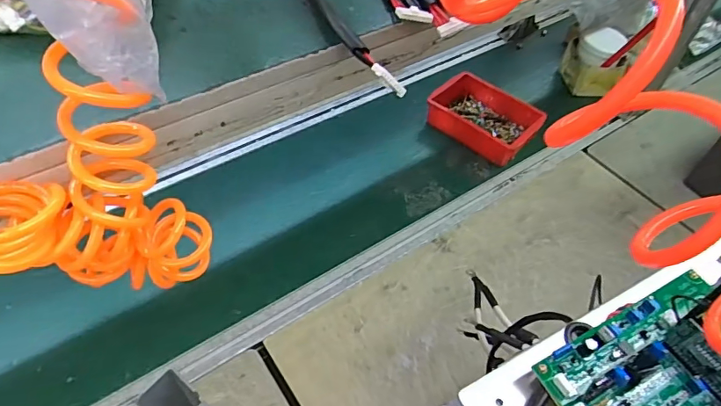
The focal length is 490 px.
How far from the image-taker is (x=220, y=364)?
66.8cm

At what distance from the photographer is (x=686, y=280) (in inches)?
15.68

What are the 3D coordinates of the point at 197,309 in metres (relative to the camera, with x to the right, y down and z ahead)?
(-0.242, 0.158, 0.728)

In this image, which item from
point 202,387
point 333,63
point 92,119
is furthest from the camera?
point 202,387

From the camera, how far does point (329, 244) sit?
0.785 metres

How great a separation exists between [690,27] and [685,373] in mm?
737

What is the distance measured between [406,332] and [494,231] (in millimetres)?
242

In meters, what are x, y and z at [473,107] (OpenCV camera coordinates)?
(0.234, -0.197, 1.015)

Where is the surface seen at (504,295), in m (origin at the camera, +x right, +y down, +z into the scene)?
(0.222, 0.143, 0.758)

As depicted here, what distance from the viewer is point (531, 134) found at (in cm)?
95.0

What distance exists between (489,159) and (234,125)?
60.0cm

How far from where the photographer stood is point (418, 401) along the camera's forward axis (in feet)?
2.144

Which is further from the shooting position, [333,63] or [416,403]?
[416,403]

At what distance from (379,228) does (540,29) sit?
73.7 centimetres

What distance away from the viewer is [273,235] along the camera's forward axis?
80.2cm

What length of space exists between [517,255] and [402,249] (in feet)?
0.619

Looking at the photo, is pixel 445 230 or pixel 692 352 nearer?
pixel 692 352

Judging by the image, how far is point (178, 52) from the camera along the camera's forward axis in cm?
44.0

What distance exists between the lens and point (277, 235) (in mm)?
804

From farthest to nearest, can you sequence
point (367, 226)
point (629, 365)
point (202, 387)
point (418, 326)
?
1. point (367, 226)
2. point (418, 326)
3. point (202, 387)
4. point (629, 365)

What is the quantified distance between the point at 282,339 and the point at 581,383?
17.68 inches

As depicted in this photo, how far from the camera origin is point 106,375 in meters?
0.648

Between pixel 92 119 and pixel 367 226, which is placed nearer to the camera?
pixel 92 119
